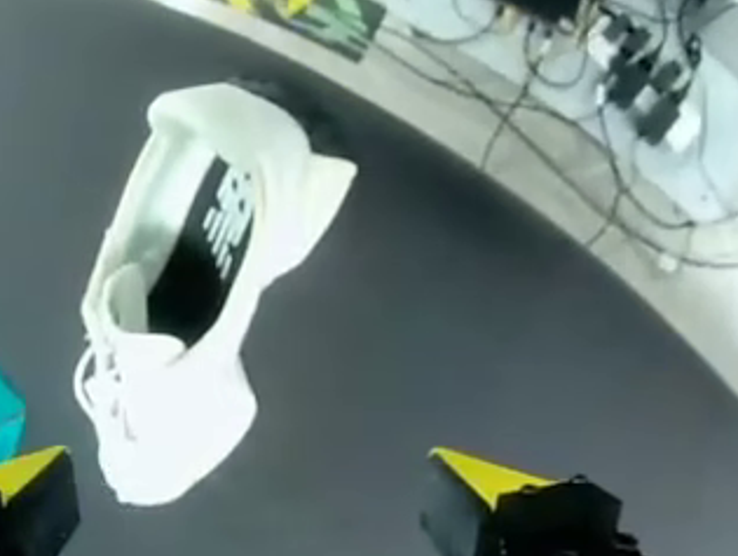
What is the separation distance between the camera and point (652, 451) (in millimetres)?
278

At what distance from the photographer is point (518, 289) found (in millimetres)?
278

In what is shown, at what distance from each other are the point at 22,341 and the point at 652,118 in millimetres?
1005

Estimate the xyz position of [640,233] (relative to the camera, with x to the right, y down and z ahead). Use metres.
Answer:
(0.581, -0.088, 0.930)

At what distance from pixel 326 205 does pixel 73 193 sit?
0.20m

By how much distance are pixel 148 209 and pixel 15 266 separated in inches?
8.52

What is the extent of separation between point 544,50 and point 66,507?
958 mm

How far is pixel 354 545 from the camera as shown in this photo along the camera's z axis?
329mm

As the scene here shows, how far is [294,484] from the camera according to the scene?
0.33 meters

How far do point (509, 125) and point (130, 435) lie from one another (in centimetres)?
89.5

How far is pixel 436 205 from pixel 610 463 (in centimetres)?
20.3

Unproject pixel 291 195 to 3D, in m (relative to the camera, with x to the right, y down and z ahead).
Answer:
(-0.035, -0.038, 0.223)

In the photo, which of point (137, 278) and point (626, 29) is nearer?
point (137, 278)

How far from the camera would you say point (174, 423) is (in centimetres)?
25.0

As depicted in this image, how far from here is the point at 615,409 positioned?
0.914 ft

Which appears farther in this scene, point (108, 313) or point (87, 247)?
point (87, 247)

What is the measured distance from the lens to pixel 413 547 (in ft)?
1.05

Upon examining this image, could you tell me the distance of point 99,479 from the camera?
0.37 metres

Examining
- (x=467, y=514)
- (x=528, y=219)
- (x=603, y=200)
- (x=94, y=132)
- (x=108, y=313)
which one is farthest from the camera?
(x=603, y=200)

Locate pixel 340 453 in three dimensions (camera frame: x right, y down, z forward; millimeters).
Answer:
(-15, 117, 317)

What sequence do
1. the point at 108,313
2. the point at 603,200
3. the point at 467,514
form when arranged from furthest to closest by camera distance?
1. the point at 603,200
2. the point at 108,313
3. the point at 467,514

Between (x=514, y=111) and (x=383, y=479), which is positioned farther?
(x=514, y=111)

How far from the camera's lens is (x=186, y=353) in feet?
0.68
